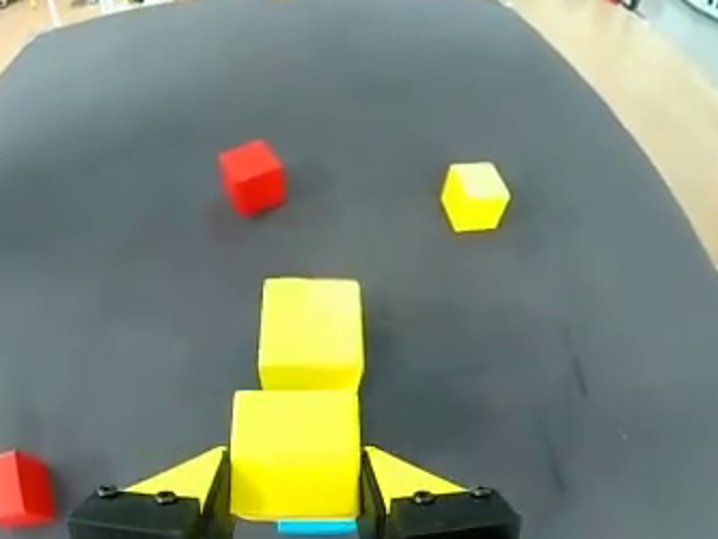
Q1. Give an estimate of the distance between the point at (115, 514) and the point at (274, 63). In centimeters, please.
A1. 40.5 centimeters

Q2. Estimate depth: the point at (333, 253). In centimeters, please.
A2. 26.4 centimeters

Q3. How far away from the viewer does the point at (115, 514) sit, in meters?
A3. 0.061 meters

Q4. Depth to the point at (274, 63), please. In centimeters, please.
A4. 39.0 centimeters

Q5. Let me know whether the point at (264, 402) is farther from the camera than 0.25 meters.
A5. No

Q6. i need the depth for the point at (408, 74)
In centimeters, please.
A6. 39.3 centimeters

